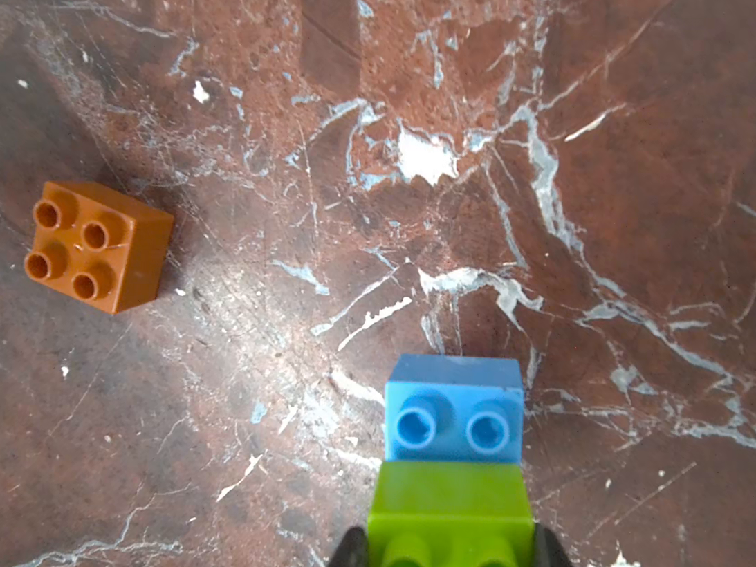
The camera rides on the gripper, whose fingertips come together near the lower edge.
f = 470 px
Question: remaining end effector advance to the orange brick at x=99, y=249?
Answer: around 3 inches

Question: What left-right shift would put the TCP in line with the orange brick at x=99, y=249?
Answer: 4 inches to the left

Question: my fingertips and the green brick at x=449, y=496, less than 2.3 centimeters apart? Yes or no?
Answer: yes

